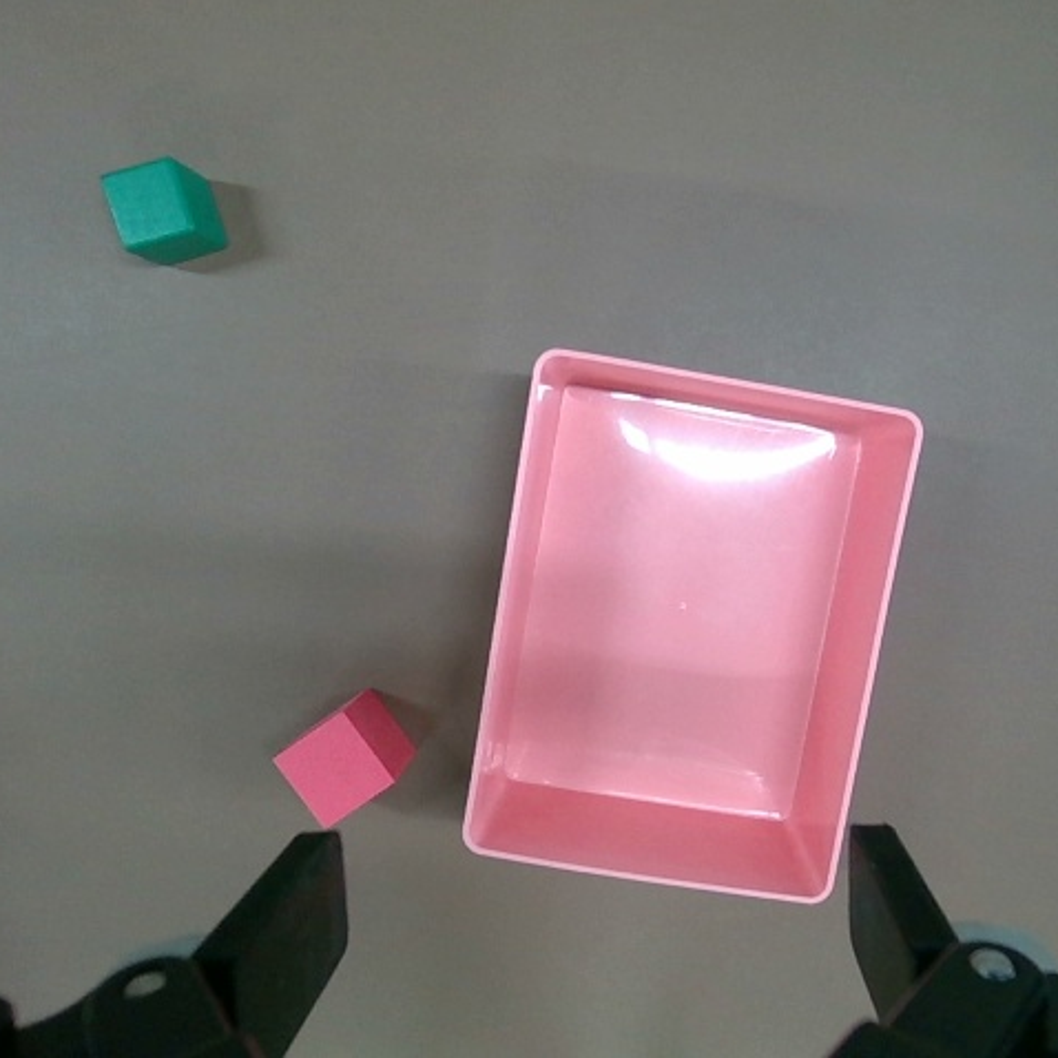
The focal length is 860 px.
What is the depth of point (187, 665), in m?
0.63
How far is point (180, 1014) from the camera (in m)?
0.10
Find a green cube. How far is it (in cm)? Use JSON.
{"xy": [162, 211], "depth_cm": 55.1}
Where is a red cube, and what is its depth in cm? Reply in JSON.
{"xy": [348, 758], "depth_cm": 57.2}
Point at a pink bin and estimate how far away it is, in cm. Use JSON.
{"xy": [727, 395], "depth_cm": 55.0}
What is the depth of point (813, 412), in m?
0.57
